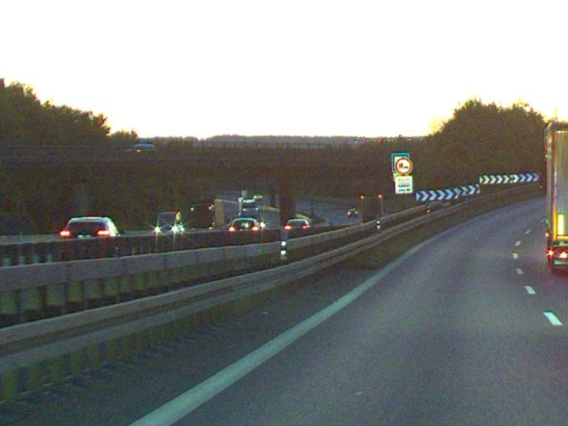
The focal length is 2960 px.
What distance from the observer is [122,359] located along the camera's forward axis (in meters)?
28.9

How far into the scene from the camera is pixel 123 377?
27586mm

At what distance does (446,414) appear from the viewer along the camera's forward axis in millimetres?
22783

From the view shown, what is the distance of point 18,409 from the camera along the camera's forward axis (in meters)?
22.4

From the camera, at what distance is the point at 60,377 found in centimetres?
2506
